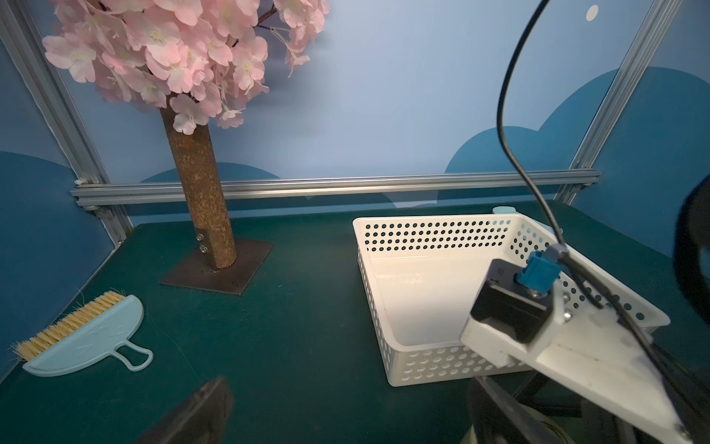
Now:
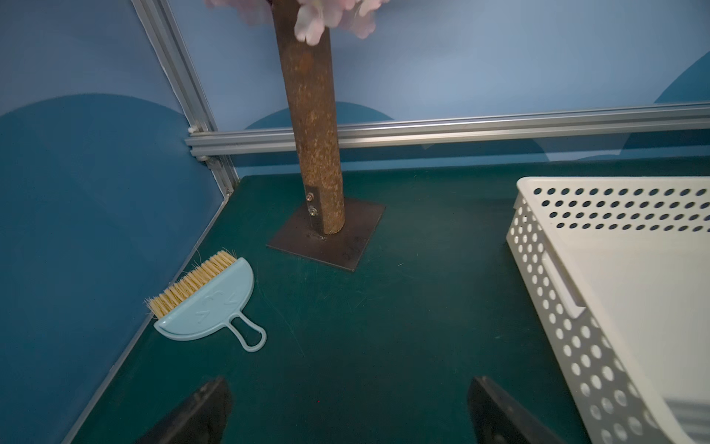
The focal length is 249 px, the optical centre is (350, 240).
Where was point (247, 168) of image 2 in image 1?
[142, 217]
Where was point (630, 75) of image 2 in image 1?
[427, 155]
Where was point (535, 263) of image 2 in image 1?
[363, 274]
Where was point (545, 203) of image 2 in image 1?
[374, 234]
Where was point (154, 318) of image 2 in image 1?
[22, 360]
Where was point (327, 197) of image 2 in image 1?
[216, 237]
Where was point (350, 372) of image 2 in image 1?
[228, 368]
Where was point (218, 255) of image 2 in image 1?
[104, 295]
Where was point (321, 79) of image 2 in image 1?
[202, 152]
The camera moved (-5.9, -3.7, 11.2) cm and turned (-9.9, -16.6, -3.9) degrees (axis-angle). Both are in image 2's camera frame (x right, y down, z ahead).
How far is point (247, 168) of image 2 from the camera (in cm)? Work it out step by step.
In image 1: (142, 217)
Lens distortion: small
Without the rotation = (142, 217) rotated by (9.9, 16.6, 3.9) degrees = (242, 170)
Shift in x = 242 - 247 = -5 px, too small to triangulate
Depth: about 51.8 cm
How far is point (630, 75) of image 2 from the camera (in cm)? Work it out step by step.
In image 1: (427, 155)
Lens distortion: small, but non-square pixels can throw off triangulation
Depth: about 38.8 cm
